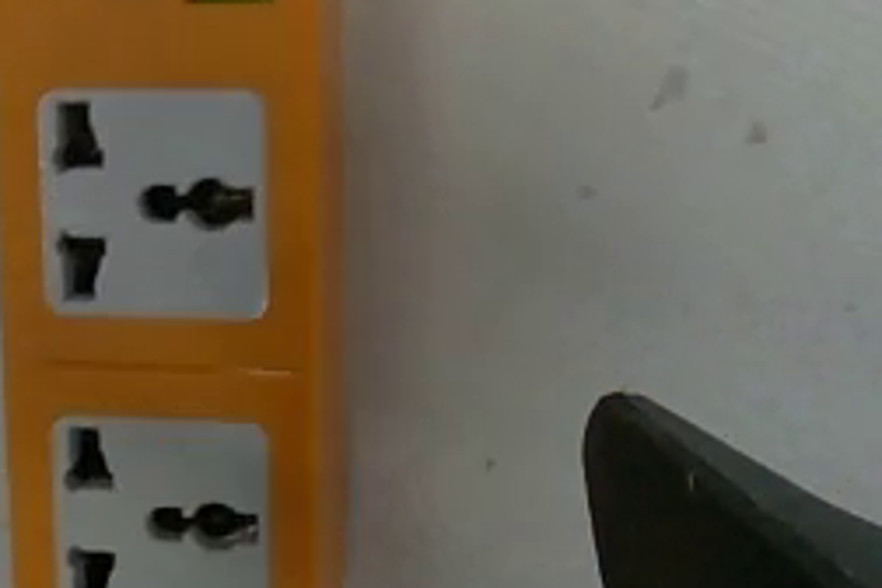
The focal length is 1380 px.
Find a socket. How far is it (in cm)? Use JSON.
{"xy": [155, 173], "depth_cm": 20.1}
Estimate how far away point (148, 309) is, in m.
0.204
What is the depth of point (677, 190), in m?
0.218
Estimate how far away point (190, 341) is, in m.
0.204
